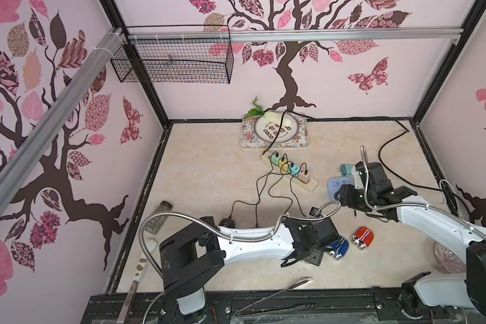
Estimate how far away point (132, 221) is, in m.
0.976
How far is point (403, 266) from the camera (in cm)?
83.0
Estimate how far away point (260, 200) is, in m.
0.967
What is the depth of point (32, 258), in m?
0.600
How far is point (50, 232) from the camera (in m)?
0.650
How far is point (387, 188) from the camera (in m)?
0.695
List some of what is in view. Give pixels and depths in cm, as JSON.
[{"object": "thin black strip cable", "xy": [287, 112], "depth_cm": 123.7}, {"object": "white plate with red print", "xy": [289, 129], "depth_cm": 118.4}, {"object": "metal tongs", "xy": [308, 280], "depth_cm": 80.5}, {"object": "green leaf sprig", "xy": [257, 110], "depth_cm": 120.8}, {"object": "floral rectangular tray", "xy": [248, 138], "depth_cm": 115.9}, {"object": "black wire basket", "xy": [210, 61], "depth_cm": 80.9}]
